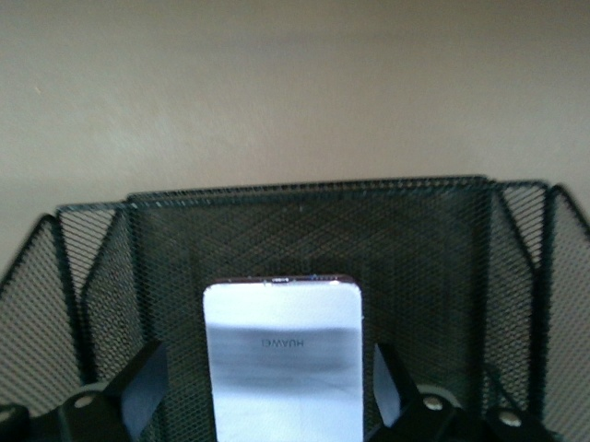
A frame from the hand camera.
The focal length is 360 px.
**Tell the distance of the fingers tips to the pale lilac-white phone. Use a full sentence.**
The straight-line distance between the gripper tips and the pale lilac-white phone is 0.4 inches.

